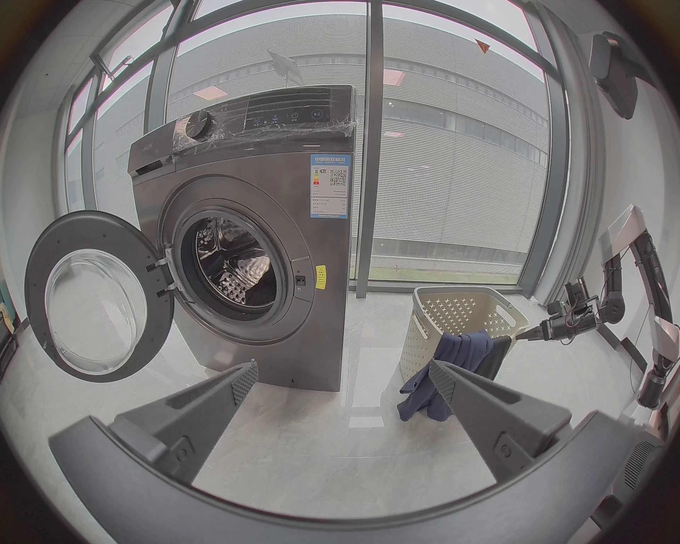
Q: Check whether the distance from the camera to pixel column 323, row 408 is below 40 in.
A: Yes.
Q: So which is further, pixel column 210, row 330 or the steel drum at column 230, row 265?
A: The steel drum at column 230, row 265.
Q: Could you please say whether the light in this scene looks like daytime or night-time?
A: Daytime, with light from large windows
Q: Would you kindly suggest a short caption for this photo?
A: Robot gripper facing an open washing machine
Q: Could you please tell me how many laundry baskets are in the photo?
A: One laundry basket
